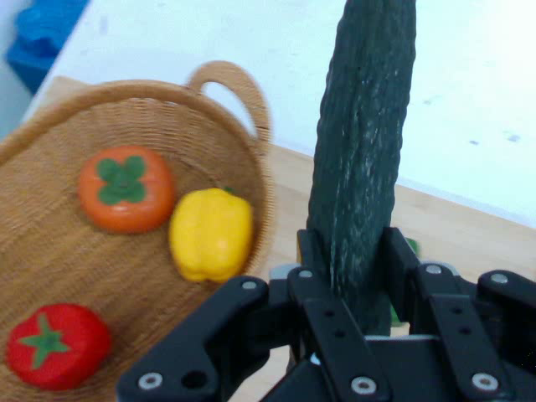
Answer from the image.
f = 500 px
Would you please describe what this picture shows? A black gripper holds a long dark green cucumber beside a woven basket containing a yellow bell pepper and two tomato-like items, one orange and one red.
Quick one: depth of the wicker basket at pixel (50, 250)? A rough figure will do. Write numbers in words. five hundred fourteen millimetres
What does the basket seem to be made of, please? Woven wicker or similar fibre
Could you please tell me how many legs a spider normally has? A spider normally has eight legs.
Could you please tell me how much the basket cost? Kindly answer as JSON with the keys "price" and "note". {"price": null, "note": "The price of the basket can't be told from the photo."}
